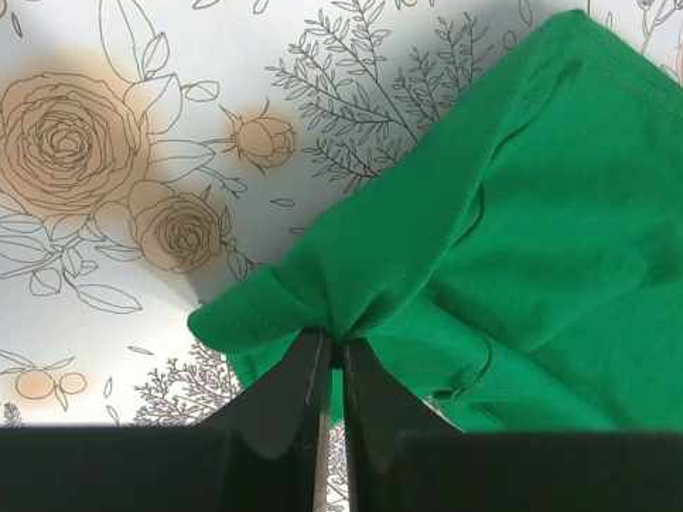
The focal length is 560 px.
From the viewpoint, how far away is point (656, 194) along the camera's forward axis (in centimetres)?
23.8

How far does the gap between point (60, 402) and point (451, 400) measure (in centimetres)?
14.6

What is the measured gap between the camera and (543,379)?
25.3cm

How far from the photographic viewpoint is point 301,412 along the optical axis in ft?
0.273

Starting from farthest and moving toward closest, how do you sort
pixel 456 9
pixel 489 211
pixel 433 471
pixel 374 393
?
pixel 489 211 → pixel 456 9 → pixel 374 393 → pixel 433 471

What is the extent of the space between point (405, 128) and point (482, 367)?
100mm

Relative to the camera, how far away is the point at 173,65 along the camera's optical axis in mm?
154

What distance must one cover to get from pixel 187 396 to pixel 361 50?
0.440 ft

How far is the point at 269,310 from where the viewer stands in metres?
0.159

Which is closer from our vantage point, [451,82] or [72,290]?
[72,290]

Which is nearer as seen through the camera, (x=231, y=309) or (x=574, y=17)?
(x=231, y=309)

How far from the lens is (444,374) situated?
0.220 meters

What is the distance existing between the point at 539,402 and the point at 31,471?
25.2 centimetres

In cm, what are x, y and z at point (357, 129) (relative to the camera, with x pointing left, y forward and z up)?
(-0.5, 18.7, 4.2)

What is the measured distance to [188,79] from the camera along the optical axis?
15.7 centimetres

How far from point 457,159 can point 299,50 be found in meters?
0.059

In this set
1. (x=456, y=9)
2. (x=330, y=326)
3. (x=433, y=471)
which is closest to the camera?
(x=433, y=471)

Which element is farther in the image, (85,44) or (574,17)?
(574,17)

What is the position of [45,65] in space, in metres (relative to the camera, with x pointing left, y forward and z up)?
(0.076, 0.141, 0.049)

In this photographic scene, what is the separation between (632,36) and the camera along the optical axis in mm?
223

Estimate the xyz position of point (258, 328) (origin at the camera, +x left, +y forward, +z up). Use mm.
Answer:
(24, 163, -21)

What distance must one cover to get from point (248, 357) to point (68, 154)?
8.6 cm

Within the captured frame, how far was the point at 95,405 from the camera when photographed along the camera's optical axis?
186 millimetres
